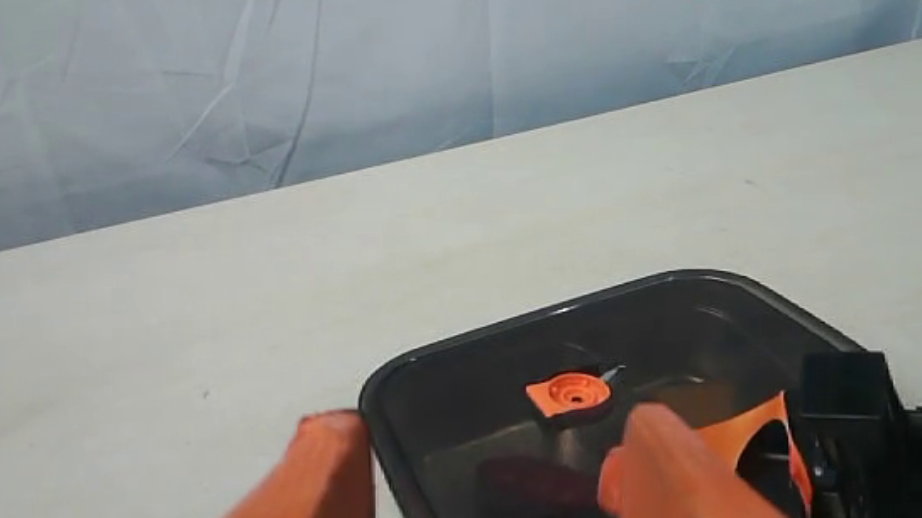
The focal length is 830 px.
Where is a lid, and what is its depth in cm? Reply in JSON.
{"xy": [459, 415], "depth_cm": 42.6}
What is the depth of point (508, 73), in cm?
84.0
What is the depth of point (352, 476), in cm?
10.4
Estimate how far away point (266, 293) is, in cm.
59.7
